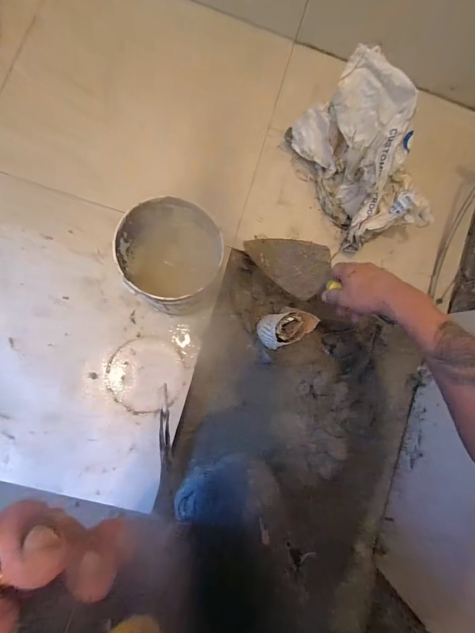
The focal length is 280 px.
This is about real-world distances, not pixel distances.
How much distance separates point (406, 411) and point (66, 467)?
764 millimetres

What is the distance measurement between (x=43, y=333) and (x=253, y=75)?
0.814 metres

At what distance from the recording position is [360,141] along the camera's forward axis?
1.842 feet

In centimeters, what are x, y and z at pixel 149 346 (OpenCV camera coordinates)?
(-19.2, 6.6, 61.4)

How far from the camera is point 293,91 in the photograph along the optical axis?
73.4 centimetres

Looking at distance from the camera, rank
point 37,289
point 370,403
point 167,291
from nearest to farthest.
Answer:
1. point 167,291
2. point 37,289
3. point 370,403

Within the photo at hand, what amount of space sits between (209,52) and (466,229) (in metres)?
0.810

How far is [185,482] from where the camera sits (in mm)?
592

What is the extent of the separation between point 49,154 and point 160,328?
0.453 m

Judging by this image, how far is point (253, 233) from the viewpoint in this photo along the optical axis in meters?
0.670

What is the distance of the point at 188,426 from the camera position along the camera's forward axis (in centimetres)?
63.5

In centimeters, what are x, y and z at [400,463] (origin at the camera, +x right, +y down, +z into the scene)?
(38.6, 34.9, 66.7)

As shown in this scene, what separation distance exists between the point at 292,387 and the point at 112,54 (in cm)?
90.4

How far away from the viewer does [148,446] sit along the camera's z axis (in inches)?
23.10

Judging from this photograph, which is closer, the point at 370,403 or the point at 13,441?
the point at 13,441

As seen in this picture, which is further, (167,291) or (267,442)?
(267,442)

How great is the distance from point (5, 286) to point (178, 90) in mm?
622

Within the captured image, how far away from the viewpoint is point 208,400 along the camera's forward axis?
2.153 ft

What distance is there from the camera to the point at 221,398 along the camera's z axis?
26.11 inches

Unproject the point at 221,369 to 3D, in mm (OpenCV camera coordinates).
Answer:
(-38, 125, 667)

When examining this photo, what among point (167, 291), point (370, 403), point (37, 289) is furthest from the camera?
point (370, 403)

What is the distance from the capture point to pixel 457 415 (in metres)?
0.301

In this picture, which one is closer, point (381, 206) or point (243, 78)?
point (381, 206)
